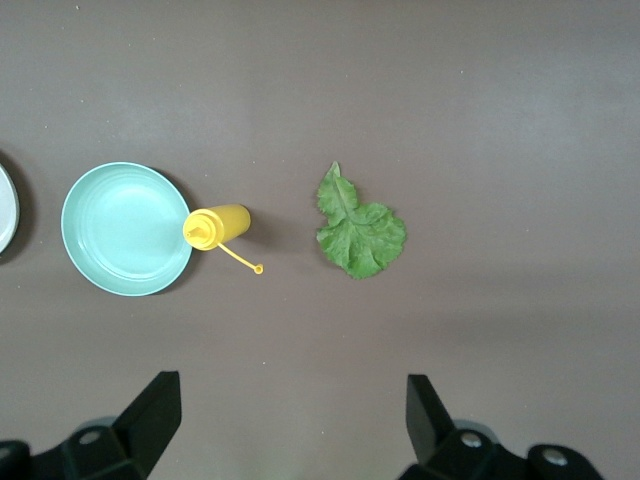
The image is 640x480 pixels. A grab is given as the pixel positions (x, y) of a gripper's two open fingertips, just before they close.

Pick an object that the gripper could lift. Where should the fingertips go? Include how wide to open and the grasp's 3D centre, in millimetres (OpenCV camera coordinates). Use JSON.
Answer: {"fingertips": [[193, 257], [225, 196]], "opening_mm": 84, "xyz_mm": [-133, -16, 455]}

